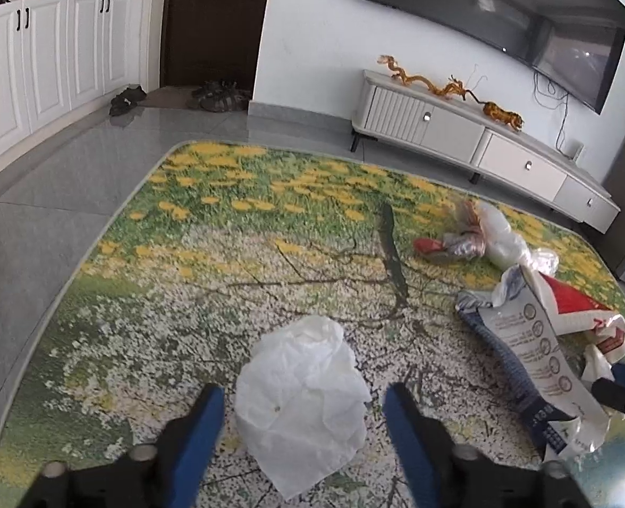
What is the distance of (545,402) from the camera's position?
0.125 m

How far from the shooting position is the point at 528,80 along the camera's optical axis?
1404 millimetres

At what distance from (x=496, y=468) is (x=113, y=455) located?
0.139 meters

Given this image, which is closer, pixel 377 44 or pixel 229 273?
pixel 229 273

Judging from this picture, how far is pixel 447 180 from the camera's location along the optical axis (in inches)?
63.51

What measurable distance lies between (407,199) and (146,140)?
1.528 metres

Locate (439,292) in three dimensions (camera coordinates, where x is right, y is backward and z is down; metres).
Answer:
(0.088, -0.214, 0.025)

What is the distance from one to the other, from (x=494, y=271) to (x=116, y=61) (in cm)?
260.1

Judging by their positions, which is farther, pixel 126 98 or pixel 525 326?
pixel 126 98

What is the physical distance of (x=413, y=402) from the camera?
92 mm

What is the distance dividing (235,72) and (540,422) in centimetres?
262.0

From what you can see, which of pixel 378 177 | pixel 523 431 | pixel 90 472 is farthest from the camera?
pixel 378 177

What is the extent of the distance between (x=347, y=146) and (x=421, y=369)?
5.379 ft

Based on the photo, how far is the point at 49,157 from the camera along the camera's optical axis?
1.238 meters

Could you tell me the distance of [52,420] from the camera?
9.8cm

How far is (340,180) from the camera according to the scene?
312 mm

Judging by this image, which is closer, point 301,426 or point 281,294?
point 301,426

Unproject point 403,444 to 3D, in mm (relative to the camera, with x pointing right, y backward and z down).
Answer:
(28, -83, 56)

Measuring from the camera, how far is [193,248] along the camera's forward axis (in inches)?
7.92

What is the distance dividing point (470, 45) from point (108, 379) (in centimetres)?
198.0

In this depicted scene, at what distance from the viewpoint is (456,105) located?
1.427m

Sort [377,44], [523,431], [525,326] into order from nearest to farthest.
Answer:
1. [523,431]
2. [525,326]
3. [377,44]

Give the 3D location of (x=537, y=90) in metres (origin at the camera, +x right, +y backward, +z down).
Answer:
(1.325, -1.430, -1.038)
